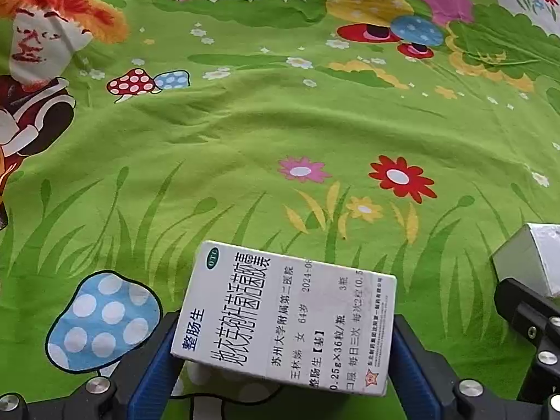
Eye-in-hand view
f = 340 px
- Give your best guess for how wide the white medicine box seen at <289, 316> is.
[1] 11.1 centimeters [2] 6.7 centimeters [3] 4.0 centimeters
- [3]
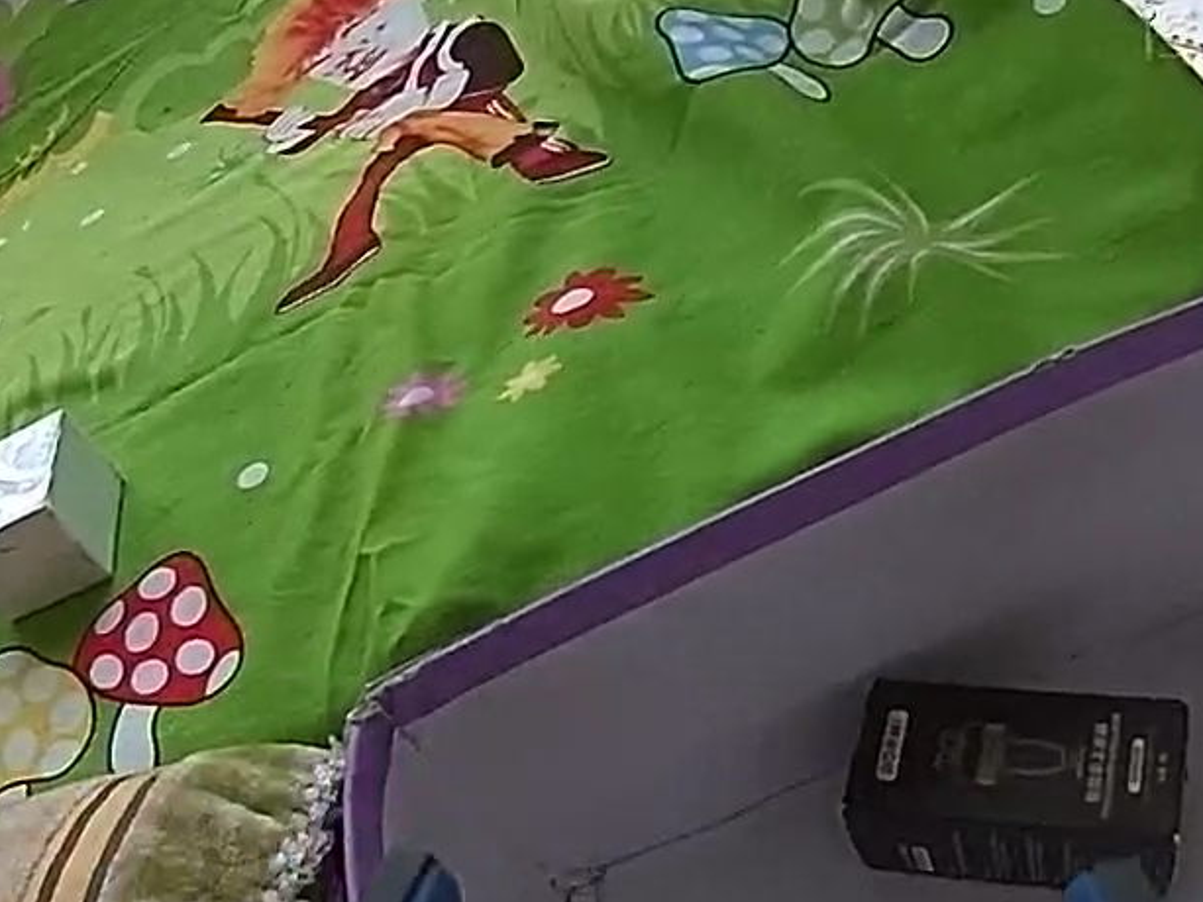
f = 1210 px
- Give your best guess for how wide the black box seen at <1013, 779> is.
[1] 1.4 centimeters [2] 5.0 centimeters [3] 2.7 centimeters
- [2]
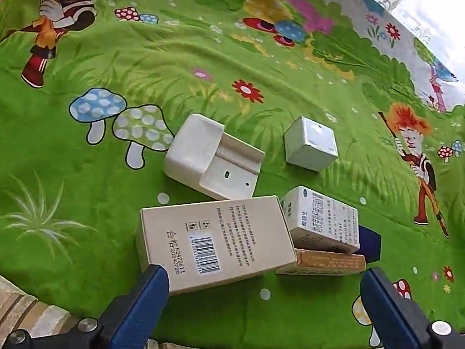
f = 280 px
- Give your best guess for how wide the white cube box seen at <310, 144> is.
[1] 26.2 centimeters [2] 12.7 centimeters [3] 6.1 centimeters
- [3]
